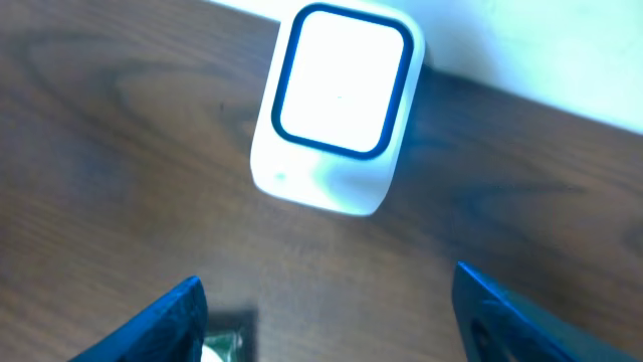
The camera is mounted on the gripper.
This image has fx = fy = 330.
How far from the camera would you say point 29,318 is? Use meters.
about 0.223 m
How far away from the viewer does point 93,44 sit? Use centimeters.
about 28.2 cm
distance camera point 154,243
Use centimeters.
about 23.9 cm
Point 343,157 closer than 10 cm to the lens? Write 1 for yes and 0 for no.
0
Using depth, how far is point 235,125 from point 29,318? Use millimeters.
about 197 mm
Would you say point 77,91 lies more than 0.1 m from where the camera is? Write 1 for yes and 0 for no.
1
